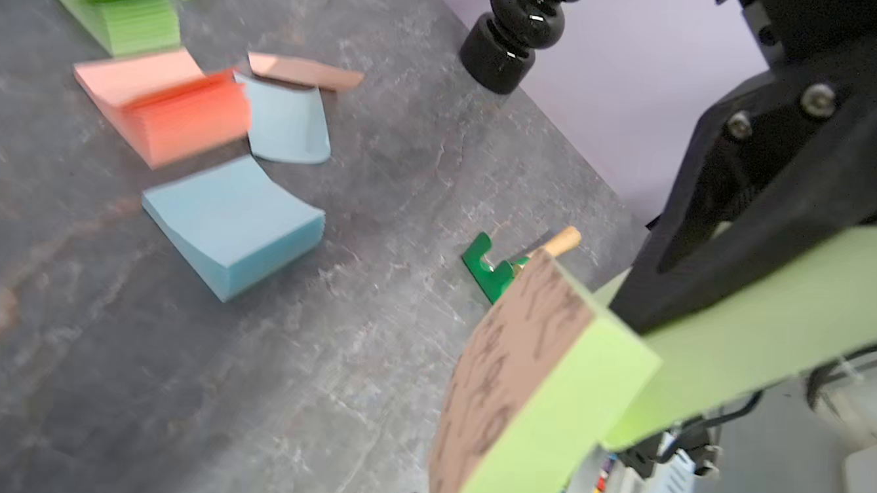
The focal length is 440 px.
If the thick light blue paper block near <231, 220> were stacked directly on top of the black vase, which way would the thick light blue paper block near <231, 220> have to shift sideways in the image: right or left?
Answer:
right
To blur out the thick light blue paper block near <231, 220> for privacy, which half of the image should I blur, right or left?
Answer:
left
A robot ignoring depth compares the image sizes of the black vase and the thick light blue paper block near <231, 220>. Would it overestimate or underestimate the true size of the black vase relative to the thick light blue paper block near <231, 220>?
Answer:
underestimate
